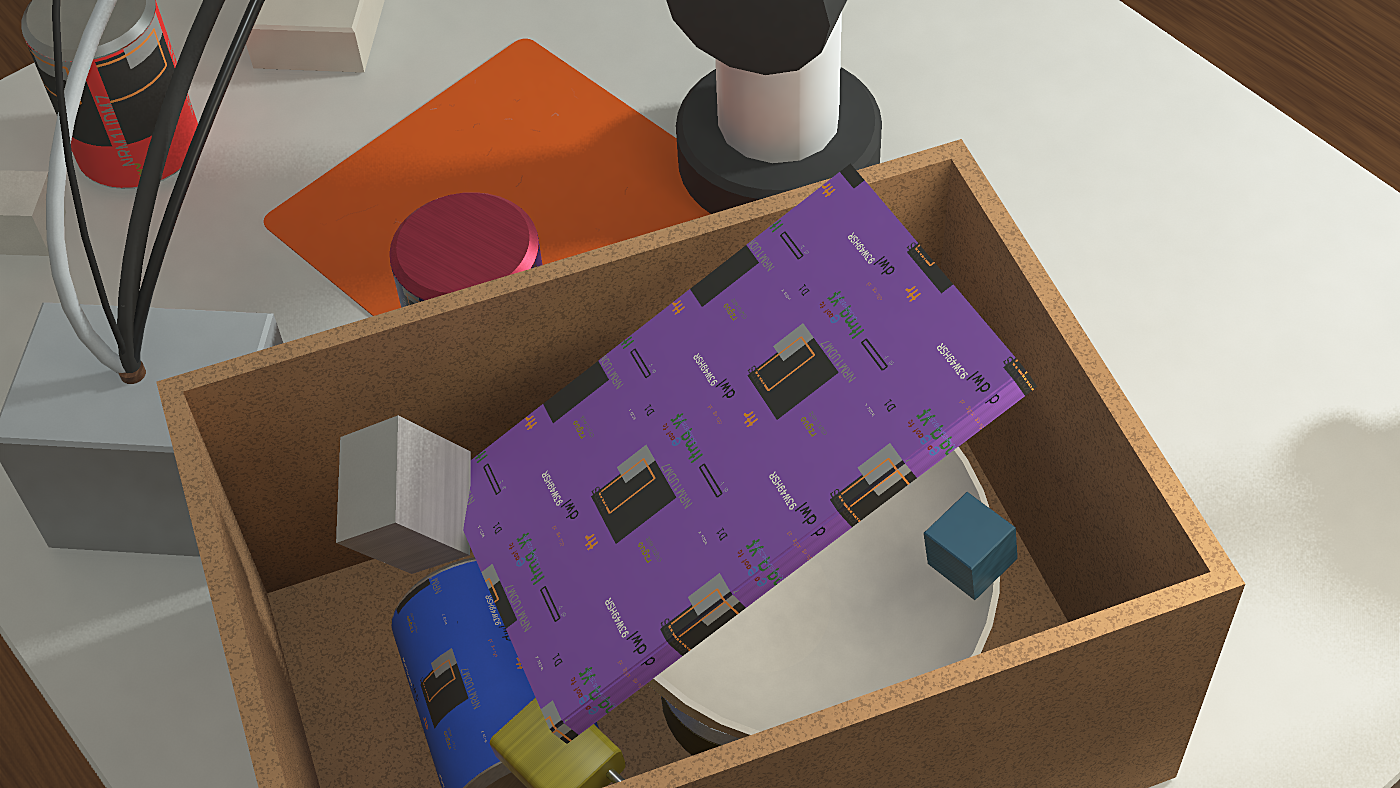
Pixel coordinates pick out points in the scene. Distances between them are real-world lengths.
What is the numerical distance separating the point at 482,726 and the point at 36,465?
10.44 inches

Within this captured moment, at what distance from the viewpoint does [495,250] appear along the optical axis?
951 mm

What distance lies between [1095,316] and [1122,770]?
28.8cm

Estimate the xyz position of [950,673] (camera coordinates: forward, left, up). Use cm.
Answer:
(73.4, -9.5, -10.6)

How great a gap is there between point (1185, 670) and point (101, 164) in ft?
2.232

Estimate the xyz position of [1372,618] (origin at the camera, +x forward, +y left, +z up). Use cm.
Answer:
(93.6, -32.5, -10.9)

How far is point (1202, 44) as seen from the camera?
2284 mm

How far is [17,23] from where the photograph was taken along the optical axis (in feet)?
7.825

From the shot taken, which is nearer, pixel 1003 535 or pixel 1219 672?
pixel 1003 535

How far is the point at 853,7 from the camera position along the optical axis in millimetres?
1210

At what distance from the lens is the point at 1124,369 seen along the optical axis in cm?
103.2

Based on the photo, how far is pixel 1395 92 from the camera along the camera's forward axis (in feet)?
7.300

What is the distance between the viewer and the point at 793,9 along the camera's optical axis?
966 millimetres

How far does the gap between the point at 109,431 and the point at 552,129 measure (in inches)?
13.95

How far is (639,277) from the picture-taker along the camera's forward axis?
2.887 feet

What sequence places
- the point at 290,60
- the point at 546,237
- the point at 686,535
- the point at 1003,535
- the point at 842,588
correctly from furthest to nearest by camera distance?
the point at 290,60, the point at 546,237, the point at 842,588, the point at 1003,535, the point at 686,535

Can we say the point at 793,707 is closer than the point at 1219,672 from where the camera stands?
Yes
